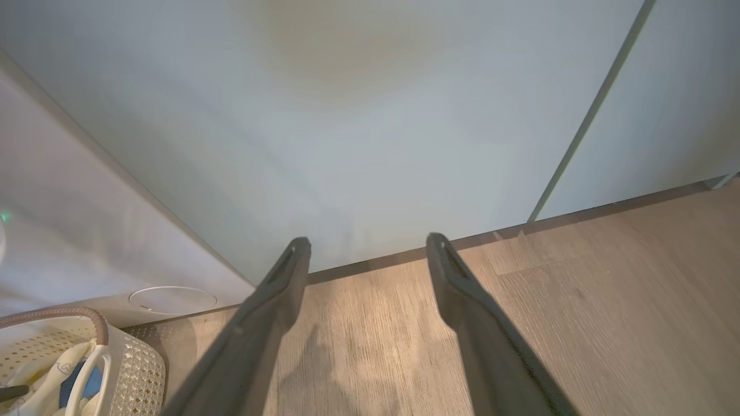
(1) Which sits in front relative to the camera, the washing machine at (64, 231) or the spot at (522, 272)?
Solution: washing machine at (64, 231)
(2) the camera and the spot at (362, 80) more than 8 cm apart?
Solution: yes
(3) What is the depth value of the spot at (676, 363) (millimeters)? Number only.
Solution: 349
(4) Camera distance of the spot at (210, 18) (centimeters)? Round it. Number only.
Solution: 14
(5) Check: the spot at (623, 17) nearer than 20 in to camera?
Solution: yes
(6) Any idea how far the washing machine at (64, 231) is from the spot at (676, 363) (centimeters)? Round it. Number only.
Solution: 71
